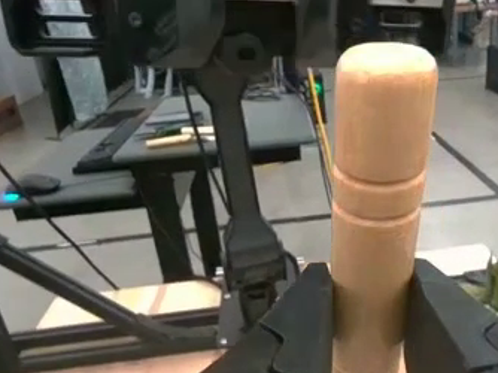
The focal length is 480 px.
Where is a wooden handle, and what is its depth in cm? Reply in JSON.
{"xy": [373, 324], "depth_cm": 9.6}
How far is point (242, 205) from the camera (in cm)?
62.4
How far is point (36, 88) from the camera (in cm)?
586.0
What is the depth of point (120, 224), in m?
3.071
